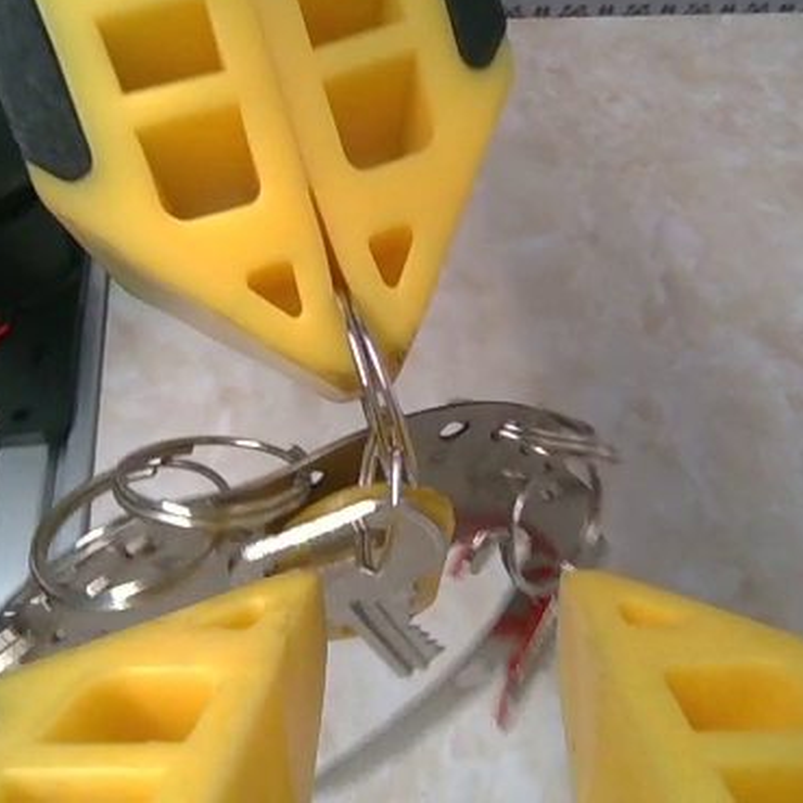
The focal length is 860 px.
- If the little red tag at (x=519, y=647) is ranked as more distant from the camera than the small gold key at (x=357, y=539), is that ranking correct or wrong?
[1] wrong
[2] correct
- 2
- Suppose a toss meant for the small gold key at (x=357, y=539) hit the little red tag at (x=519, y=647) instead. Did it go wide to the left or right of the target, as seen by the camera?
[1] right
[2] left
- 1
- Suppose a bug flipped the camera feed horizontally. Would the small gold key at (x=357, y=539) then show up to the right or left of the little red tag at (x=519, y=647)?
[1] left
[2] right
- 2
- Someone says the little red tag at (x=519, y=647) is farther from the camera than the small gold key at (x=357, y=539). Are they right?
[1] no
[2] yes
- 2
